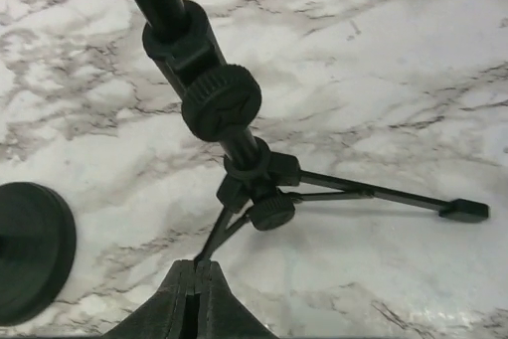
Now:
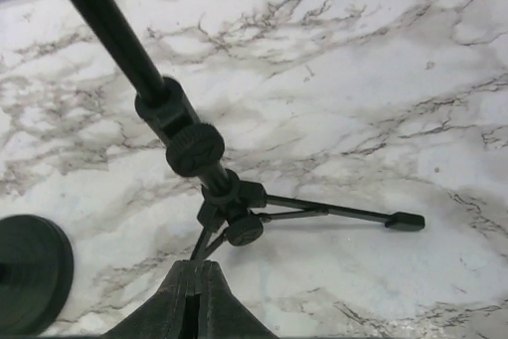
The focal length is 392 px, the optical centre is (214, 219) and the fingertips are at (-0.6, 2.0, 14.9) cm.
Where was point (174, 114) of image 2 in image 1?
[195, 52]
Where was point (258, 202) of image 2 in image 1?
[290, 179]
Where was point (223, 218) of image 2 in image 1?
[247, 196]
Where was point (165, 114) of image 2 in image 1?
[182, 52]
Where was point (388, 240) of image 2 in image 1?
[441, 231]
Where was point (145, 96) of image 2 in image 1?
[156, 26]
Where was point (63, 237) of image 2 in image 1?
[65, 209]
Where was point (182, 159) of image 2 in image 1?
[204, 114]
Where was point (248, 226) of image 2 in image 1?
[277, 207]
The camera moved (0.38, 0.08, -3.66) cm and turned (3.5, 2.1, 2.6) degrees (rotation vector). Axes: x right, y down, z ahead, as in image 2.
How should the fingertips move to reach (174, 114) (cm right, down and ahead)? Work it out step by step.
In image 1: (195, 52)
Lens distortion: small
Without the rotation = (195, 52) rotated by (-3.5, -2.1, -2.6) degrees = (174, 81)
Disparity in y = 81 - 114 = -33 px
Pixels from centre = 81 - 219 = -138 px
Depth = (focal length * move down - pixels from centre * move ahead) / disparity = (392 * 0.08 - (-138) * (-3.66)) / (-33) = (31.36 - 505.08) / (-33) = -473.72 / (-33) = 14.4 cm
Right of the camera = (x - centre x) * depth / focal length = (174 - 214) * 14.4 / 392 = -1.5 cm
Down from the camera = (y - centre y) * depth / focal length = (114 - 219) * 14.4 / 392 = -3.9 cm
From the fingertips = (right, down, depth) - fingertips = (-1.5, -3.9, 14.4) - (-0.6, 2.0, 14.9) = (-0.9, -5.9, -0.5) cm
Would closing now pinch that exact spot? no
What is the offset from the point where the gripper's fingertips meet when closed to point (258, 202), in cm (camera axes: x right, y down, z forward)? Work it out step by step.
In image 1: (290, 179)
Lens distortion: small
Without the rotation = (290, 179) rotated by (-3.5, -2.1, -2.6) degrees = (274, 200)
Disparity in x = 274 - 258 = 16 px
Pixels from centre = 274 - 214 = 60 px
Depth = (focal length * move right - pixels from centre * move ahead) / disparity = (392 * 0.38 - 60 * (-3.66)) / 16 = (148.96 - (-219.6)) / 16 = 368.56 / 16 = 23.0 cm
Right of the camera = (x - centre x) * depth / focal length = (258 - 214) * 23.0 / 392 = 2.6 cm
Down from the camera = (y - centre y) * depth / focal length = (202 - 219) * 23.0 / 392 = -1.0 cm
From the fingertips = (right, down, depth) - fingertips = (2.6, -1.0, 23.0) - (-0.6, 2.0, 14.9) = (3.2, -3.0, 8.1) cm
Would closing now pinch that exact spot? no
